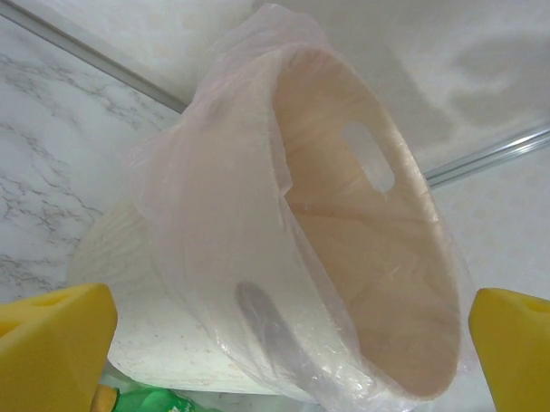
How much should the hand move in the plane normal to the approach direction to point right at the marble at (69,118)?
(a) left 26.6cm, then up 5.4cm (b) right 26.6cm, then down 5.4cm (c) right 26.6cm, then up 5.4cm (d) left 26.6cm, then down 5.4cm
(d) left 26.6cm, then down 5.4cm
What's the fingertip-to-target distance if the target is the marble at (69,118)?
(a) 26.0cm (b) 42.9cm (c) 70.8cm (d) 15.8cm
(b) 42.9cm
